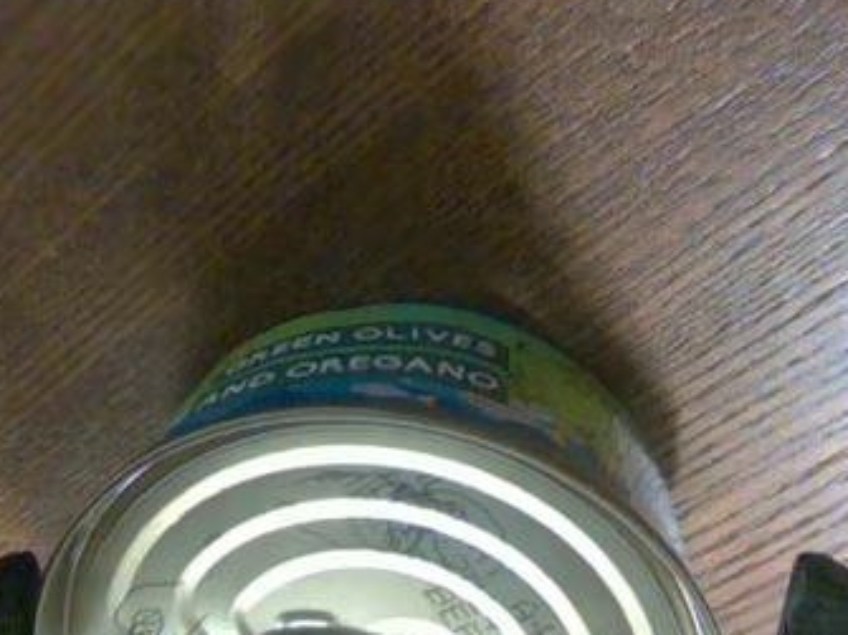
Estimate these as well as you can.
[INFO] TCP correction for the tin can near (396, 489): 2mm to the left, 20mm up
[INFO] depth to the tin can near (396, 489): 81mm
